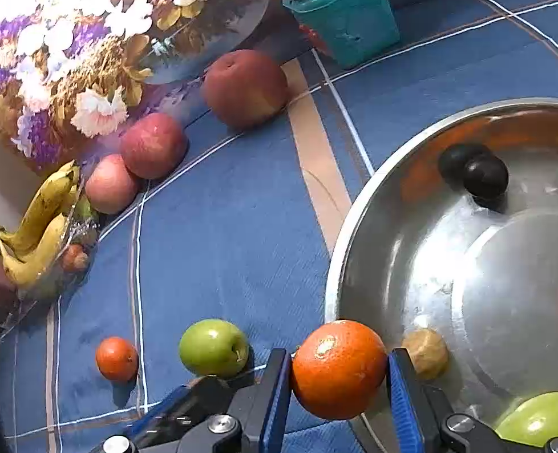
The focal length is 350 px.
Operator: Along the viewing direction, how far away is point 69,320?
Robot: 38.2 centimetres
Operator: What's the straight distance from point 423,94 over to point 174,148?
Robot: 25.2 centimetres
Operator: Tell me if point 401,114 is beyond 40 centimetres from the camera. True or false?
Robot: false
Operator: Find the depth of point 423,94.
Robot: 24.0 centimetres
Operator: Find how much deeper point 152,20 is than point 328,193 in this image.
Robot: 8.3 centimetres
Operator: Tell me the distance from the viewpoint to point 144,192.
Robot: 39.4 centimetres
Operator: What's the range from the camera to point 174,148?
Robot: 36.2 centimetres
